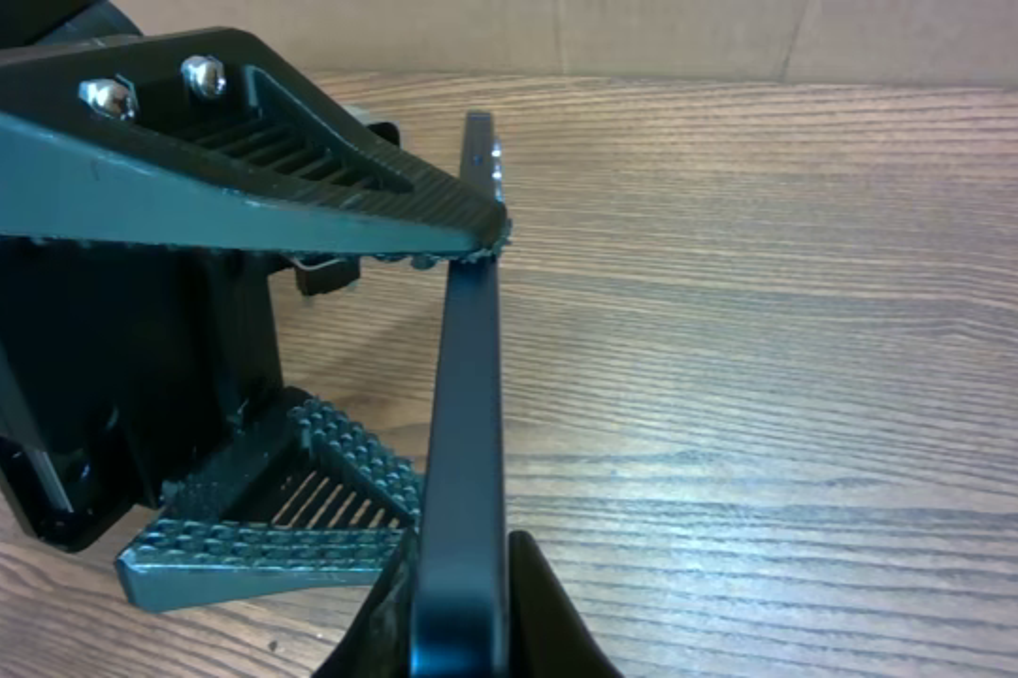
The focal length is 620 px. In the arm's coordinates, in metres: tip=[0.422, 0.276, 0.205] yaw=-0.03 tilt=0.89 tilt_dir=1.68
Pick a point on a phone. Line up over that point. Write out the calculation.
Phone: pixel (462, 432)
Going straight down, the gripper lands at: (483, 561)
Gap right in the image ≈ 0.004 m
Gap up in the image ≈ 0.011 m
Image right, in the arm's axes = (cos(yaw), sin(yaw)) = (cos(-0.03), sin(-0.03)) = (1.000, -0.030)
Image up, in the arm's axes = (-sin(yaw), cos(yaw)) = (0.030, 1.000)
Move = gap right × image right + gap up × image up = 0.004 × (1.000, -0.030) + 0.011 × (0.030, 1.000) = (0.004, 0.011) m
New position = tip + move = (0.422, 0.276) + (0.004, 0.011) = (0.426, 0.287) m
Length of the move = √(0.004² + 0.011²) = 0.012 m
Lined up before moving (within 0.02 m)? 0.012 < 0.02, so yes
